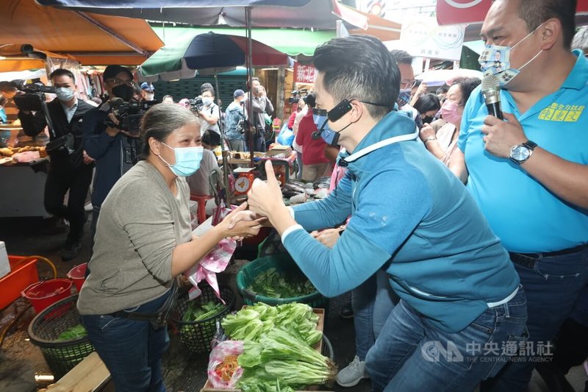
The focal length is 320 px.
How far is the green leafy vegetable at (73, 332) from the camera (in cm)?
303.1
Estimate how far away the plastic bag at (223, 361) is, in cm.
215.6
